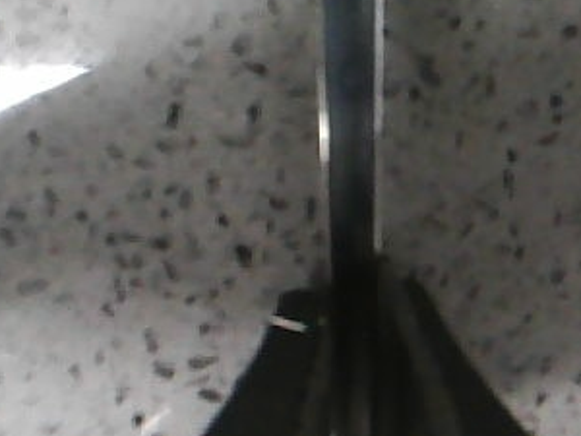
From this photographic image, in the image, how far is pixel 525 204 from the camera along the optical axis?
0.408ft

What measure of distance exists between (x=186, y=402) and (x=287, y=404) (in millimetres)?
47

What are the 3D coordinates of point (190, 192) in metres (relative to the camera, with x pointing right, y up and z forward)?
(-0.012, 0.003, 0.121)

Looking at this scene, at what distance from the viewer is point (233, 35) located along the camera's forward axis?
0.11 m

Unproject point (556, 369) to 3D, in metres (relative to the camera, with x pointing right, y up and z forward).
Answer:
(0.037, -0.021, 0.135)

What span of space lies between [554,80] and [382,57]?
0.02 meters

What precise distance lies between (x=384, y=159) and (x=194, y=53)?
2.7 cm

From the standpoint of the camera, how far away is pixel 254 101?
117mm

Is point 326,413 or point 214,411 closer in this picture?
point 326,413

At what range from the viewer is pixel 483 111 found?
119mm

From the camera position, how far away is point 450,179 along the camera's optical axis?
122mm

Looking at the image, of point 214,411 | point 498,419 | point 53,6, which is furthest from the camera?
point 214,411

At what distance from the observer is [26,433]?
0.13 meters

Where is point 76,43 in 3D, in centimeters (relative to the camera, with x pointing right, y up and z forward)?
(-2.5, 2.1, 11.3)

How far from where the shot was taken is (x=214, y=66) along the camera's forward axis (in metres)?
0.12

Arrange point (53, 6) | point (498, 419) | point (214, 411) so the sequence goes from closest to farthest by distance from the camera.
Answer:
1. point (498, 419)
2. point (53, 6)
3. point (214, 411)

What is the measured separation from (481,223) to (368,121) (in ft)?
0.07

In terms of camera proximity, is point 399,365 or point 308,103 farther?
point 308,103

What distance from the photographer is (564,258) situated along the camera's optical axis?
128mm

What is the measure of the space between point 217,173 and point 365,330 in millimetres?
31

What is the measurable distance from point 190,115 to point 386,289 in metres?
0.03

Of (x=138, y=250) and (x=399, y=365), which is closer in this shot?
(x=399, y=365)

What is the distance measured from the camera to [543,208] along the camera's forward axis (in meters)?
0.12
